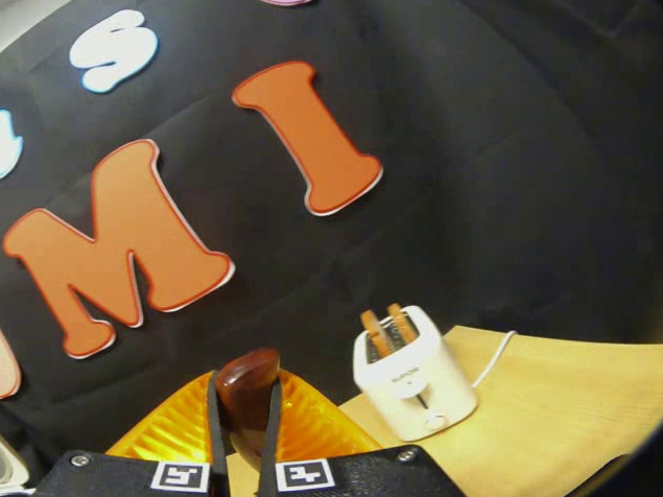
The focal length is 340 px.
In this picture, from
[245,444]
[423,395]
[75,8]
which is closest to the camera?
[245,444]

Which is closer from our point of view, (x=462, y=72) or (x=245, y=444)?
(x=245, y=444)

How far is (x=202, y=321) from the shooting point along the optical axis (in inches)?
19.72

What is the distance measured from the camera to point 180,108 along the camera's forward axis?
482mm

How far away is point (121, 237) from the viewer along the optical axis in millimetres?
451

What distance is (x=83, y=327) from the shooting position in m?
0.432

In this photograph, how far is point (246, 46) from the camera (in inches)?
20.24

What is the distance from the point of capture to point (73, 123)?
0.438 metres

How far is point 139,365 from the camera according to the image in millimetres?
469

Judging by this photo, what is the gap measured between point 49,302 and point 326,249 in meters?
0.499

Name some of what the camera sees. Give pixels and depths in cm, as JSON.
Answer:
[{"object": "wooden spoon", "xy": [246, 386], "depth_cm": 11.4}, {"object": "toaster", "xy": [413, 381], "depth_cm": 36.7}]

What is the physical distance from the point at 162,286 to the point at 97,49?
1.966 ft

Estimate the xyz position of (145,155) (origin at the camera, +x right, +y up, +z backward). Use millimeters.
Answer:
(-298, 174, -461)

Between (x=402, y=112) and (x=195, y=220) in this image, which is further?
(x=402, y=112)

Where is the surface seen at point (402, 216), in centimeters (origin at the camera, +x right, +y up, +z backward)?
(13.1, 6.2, -59.5)

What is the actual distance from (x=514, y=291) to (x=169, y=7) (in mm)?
1001

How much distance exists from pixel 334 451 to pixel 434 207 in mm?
585

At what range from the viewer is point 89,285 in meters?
0.435
